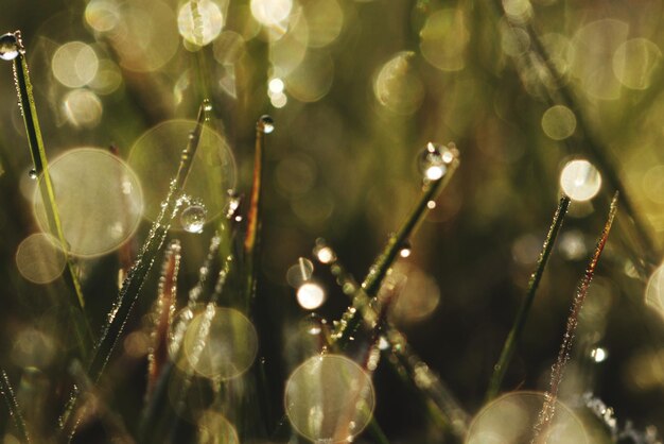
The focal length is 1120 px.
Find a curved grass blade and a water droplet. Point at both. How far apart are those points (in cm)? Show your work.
Curved grass blade: at (140, 267), depth: about 11.1 cm
Water droplet: at (580, 180), depth: about 13.8 cm
Gap across the image: about 5.0 cm
Depth gap = 13.8 - 11.1 = 2.7 cm
Distance = sqrt(gap across the image^2 + depth gap^2) = sqrt(5.0^2 + 2.7^2) = 5.7 cm
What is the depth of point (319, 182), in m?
0.170
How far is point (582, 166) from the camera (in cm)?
13.9
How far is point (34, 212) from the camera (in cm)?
14.7
